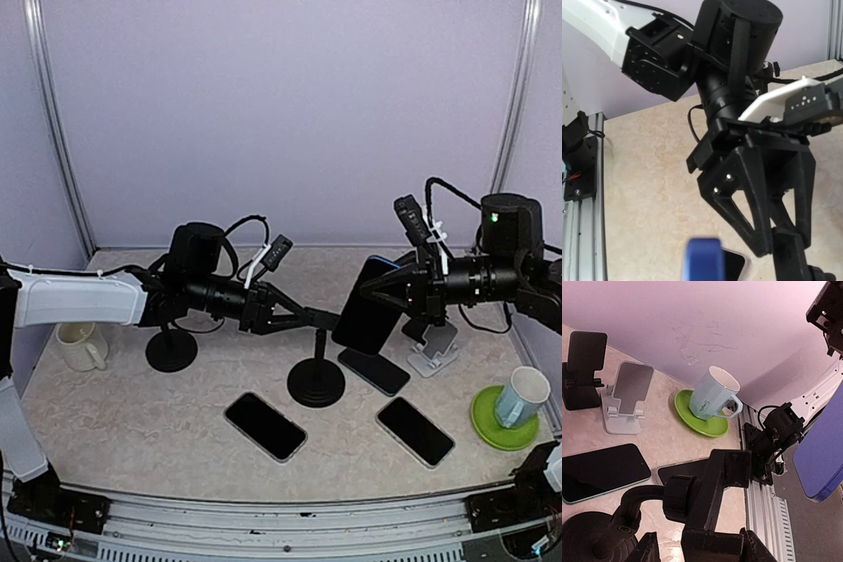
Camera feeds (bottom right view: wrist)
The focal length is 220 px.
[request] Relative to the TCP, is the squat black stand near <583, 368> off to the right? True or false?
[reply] false
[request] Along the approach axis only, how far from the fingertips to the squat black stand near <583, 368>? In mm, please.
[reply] roughly 288mm
